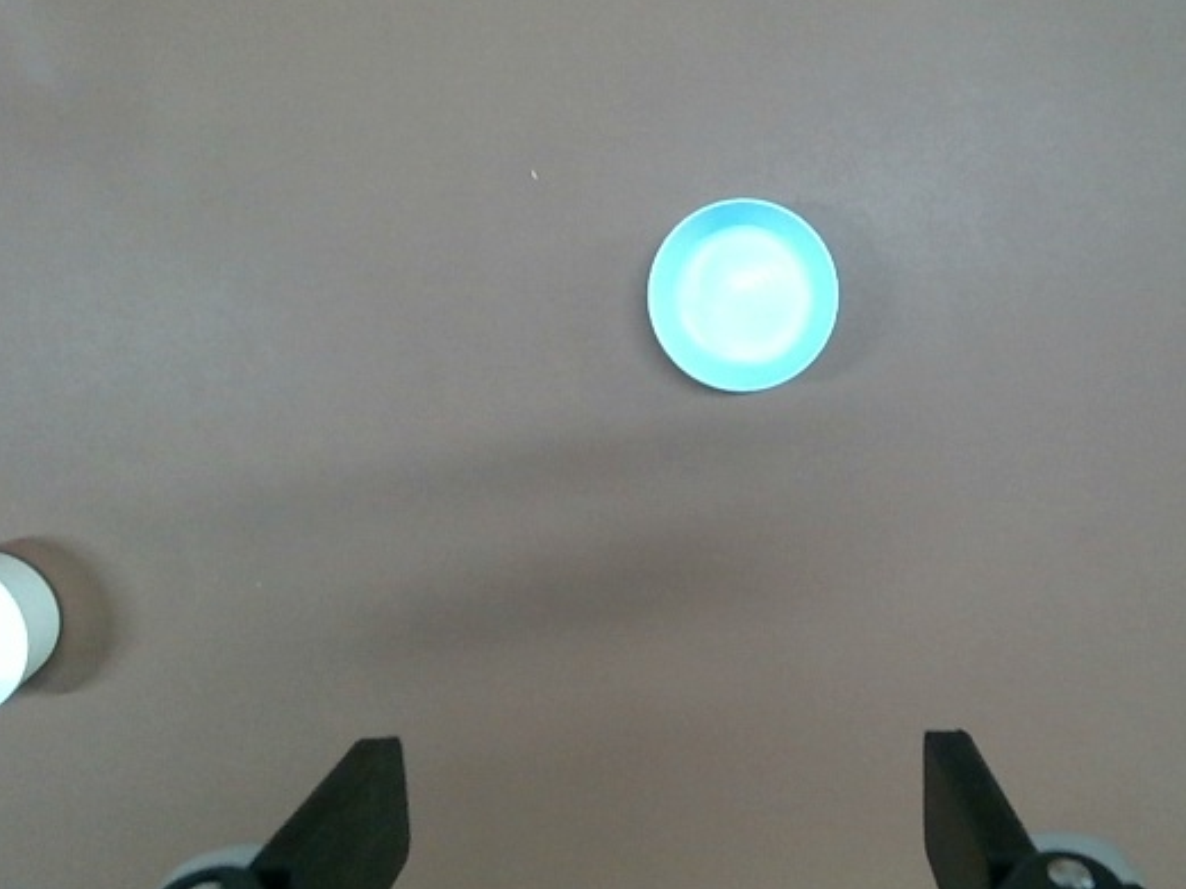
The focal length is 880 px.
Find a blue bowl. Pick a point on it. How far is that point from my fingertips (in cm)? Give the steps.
Where the fingertips would meet: at (665, 749), depth ≈ 16.4 cm
Blue bowl: at (741, 283), depth ≈ 59.2 cm
Forward = object depth - fingertip depth = 59.2 - 16.4 = 42.8 cm
Right of the fingertips ≈ 2.3 cm
Down from the fingertips ≈ -15.8 cm
Straight-line distance = √(forward² + right² + down²) = √(42.8² + 2.3² + (-15.8)²) = 45.7 cm
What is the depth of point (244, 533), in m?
0.63
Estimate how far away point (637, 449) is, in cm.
61.2
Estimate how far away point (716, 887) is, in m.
0.65
